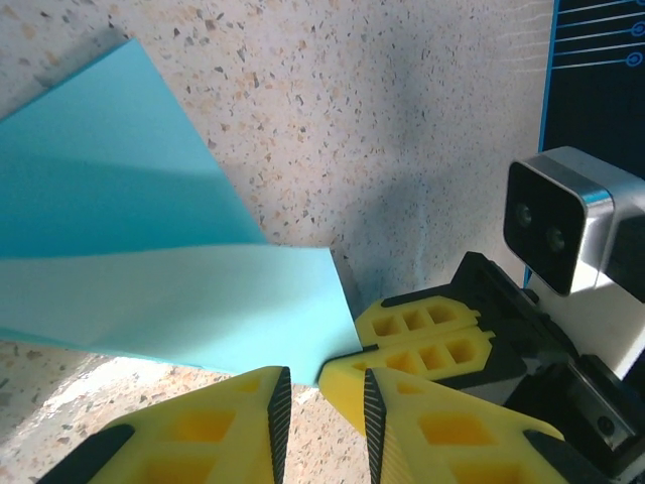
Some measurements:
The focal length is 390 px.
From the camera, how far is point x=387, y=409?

About 7 cm

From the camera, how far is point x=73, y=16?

About 8 cm

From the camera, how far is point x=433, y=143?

About 25 cm

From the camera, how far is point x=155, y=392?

About 11 cm

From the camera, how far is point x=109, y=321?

About 10 cm

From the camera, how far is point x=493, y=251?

About 41 cm

